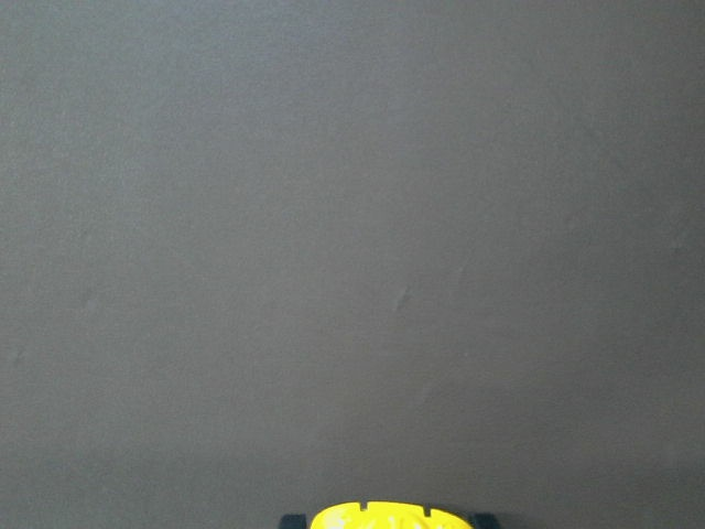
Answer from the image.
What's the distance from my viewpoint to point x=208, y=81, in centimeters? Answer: 17.2cm, roughly.
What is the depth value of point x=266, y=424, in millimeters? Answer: The depth is 164mm.
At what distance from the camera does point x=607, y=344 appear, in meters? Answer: Point x=607, y=344 sits about 0.166m away.
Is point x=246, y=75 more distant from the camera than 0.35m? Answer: no
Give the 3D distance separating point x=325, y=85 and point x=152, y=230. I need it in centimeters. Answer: That's roughly 7.5cm.
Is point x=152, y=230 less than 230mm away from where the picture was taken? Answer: yes
